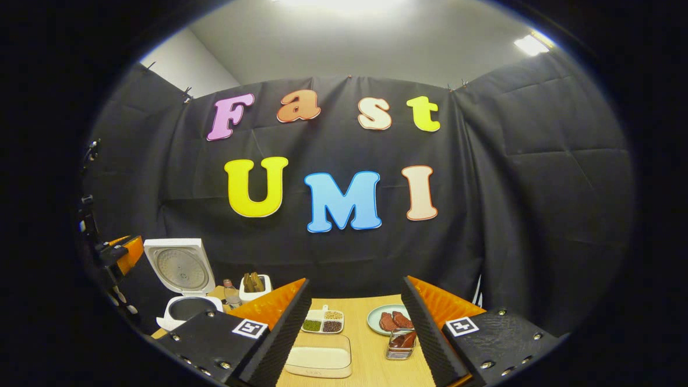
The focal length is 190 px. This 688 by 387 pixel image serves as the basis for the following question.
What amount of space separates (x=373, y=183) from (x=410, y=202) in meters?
0.21

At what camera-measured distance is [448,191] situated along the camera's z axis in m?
0.89

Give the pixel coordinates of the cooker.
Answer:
[182, 281]

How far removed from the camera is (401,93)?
97.6 cm

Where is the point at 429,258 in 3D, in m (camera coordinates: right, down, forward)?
(0.423, 0.362, 0.811)

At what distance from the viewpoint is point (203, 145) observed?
787 mm

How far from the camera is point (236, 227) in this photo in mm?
791

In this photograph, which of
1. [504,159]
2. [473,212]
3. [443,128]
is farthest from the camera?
[443,128]

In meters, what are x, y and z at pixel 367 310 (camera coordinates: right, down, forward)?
(0.084, 0.515, 0.593)

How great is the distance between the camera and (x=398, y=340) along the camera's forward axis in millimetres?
331

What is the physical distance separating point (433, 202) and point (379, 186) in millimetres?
294

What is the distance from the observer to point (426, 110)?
0.98 m

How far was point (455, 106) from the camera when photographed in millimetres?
982

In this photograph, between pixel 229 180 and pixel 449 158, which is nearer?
pixel 229 180

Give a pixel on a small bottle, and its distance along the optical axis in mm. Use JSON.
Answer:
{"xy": [230, 293], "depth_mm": 478}

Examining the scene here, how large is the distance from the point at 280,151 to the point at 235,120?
385 mm

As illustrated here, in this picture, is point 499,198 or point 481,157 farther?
point 481,157

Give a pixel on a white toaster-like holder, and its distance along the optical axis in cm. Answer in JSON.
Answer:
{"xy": [255, 285], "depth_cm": 53.8}

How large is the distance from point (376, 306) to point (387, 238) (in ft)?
1.19

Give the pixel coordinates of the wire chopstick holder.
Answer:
(400, 345)

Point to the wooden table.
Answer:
[366,373]

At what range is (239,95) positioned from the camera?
85.7cm
